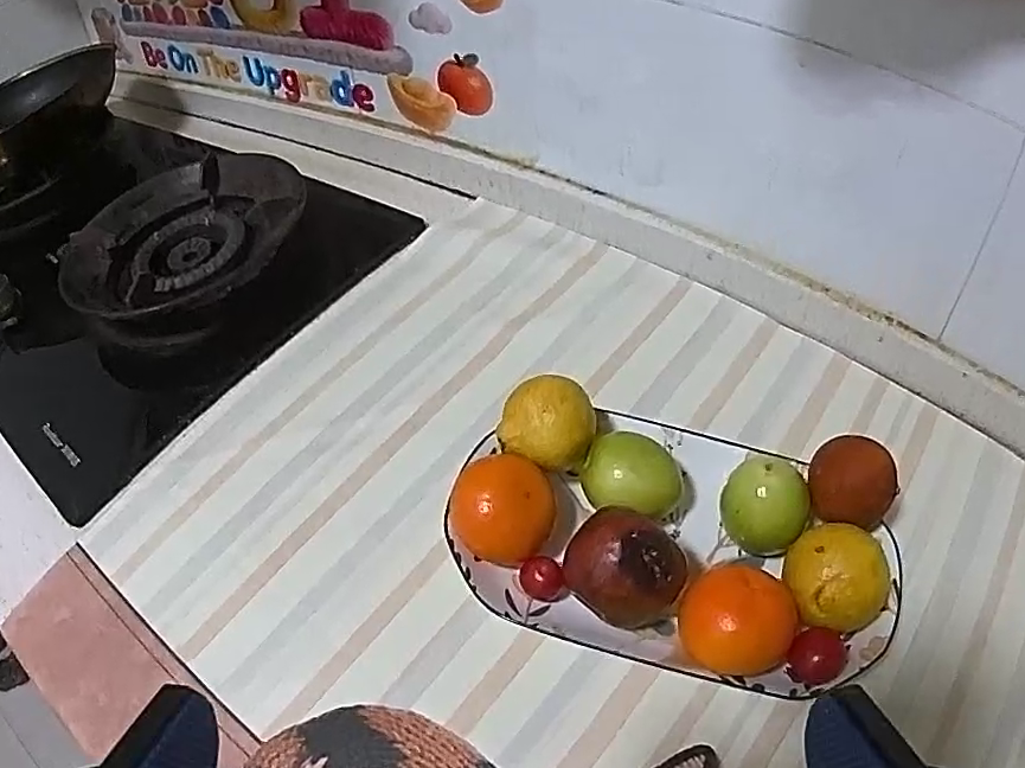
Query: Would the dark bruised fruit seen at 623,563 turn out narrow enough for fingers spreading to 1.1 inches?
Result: no
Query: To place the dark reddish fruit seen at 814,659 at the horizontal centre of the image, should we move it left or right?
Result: left
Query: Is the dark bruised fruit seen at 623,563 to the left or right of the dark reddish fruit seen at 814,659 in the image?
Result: left
